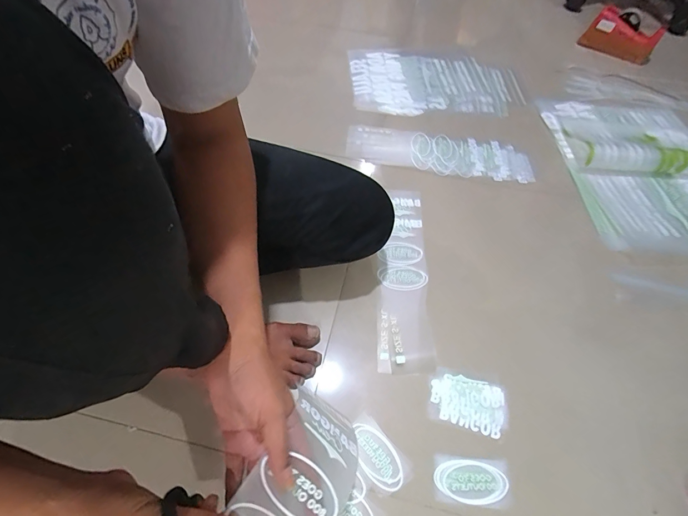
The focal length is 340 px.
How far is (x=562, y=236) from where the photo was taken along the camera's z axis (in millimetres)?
662

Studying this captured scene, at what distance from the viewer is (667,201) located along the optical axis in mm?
713

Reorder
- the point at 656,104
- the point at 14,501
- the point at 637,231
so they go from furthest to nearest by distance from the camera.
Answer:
the point at 656,104, the point at 637,231, the point at 14,501

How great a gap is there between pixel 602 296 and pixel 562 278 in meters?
0.069

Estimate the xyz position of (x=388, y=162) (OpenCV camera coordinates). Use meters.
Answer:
(0.098, -0.210, 0.749)

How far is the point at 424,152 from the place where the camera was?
2.570 ft

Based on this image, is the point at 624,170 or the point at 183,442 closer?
the point at 183,442

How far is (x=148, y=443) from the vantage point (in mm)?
449

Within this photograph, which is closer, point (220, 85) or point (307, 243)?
point (220, 85)

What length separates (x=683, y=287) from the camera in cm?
60.2

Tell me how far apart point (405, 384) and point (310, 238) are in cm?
25.6

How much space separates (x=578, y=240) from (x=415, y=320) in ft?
1.203

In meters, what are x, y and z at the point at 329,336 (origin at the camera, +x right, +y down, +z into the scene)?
(-0.022, 0.123, 0.536)

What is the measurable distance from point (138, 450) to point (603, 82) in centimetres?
129.8

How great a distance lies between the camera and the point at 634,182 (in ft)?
2.412

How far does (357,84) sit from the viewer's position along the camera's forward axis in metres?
0.902

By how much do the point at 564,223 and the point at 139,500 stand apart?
77.8 centimetres

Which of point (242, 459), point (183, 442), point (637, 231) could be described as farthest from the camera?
point (637, 231)

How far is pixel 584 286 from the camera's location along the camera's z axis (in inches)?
23.49

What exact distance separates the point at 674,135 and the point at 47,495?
129.5cm

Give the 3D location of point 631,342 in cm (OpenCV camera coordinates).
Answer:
(45.3, 13.3, 53.8)

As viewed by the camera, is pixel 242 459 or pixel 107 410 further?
pixel 107 410

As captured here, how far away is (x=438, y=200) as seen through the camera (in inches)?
27.50
